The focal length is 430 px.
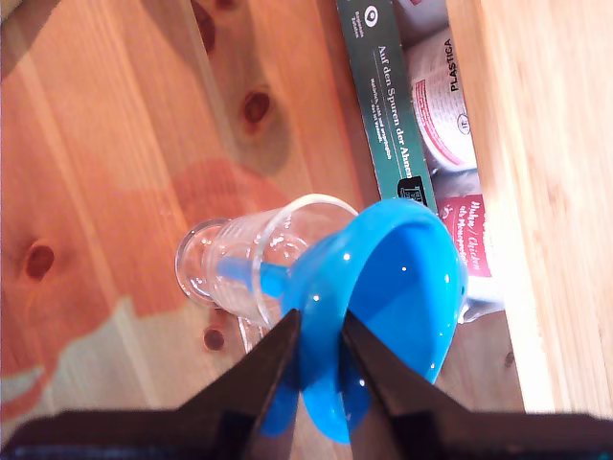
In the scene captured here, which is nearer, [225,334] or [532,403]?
[532,403]

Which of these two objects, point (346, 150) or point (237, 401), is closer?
point (237, 401)

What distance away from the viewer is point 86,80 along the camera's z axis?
237mm

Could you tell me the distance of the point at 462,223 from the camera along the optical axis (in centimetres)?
29.6

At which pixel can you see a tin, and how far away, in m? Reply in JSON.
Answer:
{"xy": [442, 106], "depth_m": 0.280}

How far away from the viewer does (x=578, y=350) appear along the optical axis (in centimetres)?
24.4

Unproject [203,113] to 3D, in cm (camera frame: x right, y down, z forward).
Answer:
(-6.8, -7.3, 27.2)

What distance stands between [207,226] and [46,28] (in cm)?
13.4

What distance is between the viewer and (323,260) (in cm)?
12.0

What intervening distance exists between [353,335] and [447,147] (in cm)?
21.4

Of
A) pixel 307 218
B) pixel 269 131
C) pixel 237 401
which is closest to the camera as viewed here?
pixel 237 401

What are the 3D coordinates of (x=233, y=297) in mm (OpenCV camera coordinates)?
(-36, 31, 197)

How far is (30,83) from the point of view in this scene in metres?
0.22

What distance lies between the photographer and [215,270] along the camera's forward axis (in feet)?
0.70

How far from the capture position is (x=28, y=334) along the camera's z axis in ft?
0.72

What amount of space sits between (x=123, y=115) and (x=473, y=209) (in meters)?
0.22

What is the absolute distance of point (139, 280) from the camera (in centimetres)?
24.8

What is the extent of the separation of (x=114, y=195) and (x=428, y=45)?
0.22 metres
